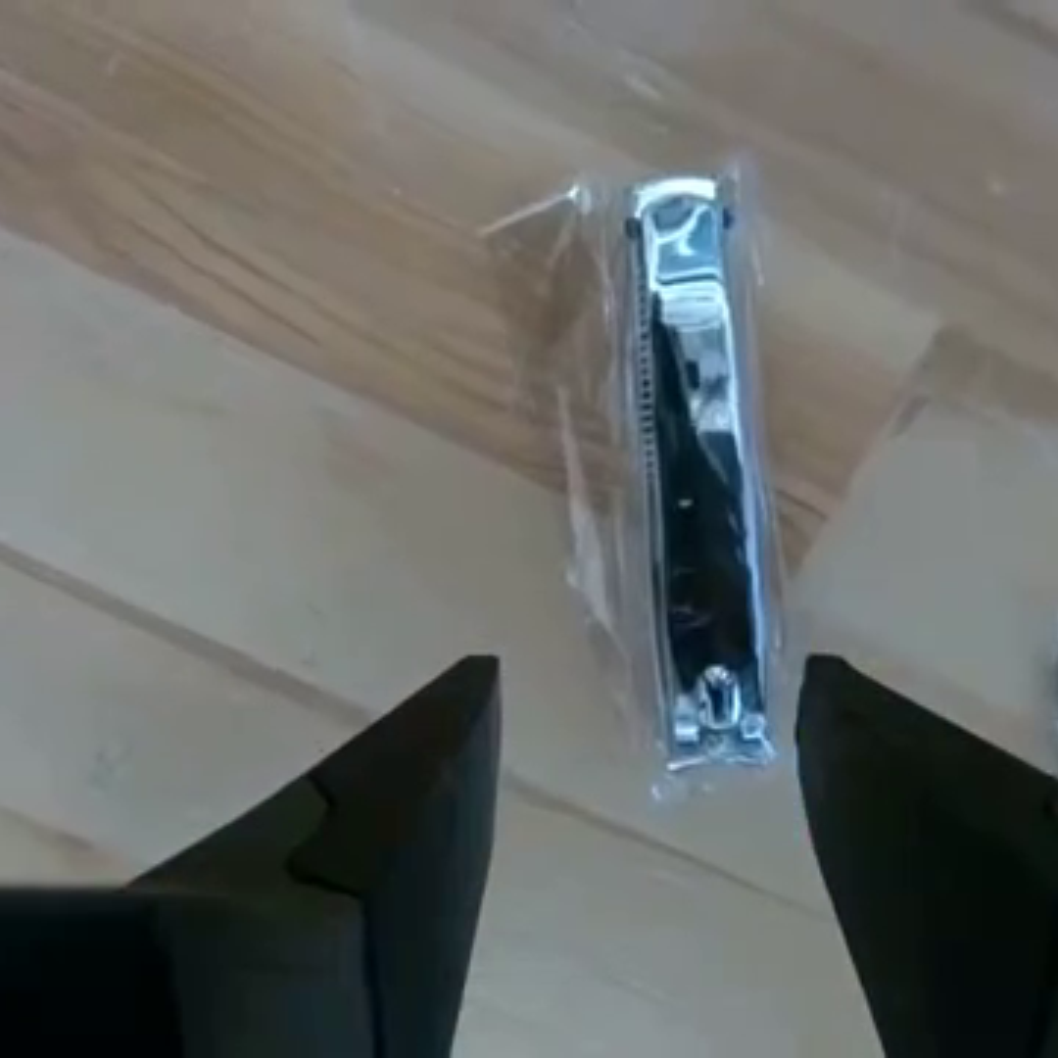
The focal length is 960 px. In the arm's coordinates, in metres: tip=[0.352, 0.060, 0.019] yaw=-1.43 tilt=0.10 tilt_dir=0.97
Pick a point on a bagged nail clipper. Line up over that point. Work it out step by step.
Bagged nail clipper: pixel (639, 362)
Where the gripper would land: (647, 618)
Offset right in the image ≈ -0.002 m
Offset up in the image ≈ 0.034 m
Image right, in the arm's axes = (cos(yaw), sin(yaw)) = (cos(-1.43), sin(-1.43)) = (0.140, -0.990)
Image up, in the arm's axes = (-sin(yaw), cos(yaw)) = (0.990, 0.140)
Move = offset right × image right + offset up × image up = -0.002 × (0.140, -0.990) + 0.034 × (0.990, 0.140) = (0.033, 0.007) m
Target = tip + move = (0.352, 0.060) + (0.033, 0.007) = (0.385, 0.067) m
Length of the move = √(0.033² + 0.007²) = 0.034 m
Lined up before moving (within 0.02 m)? 0.034 ≥ 0.02, so no
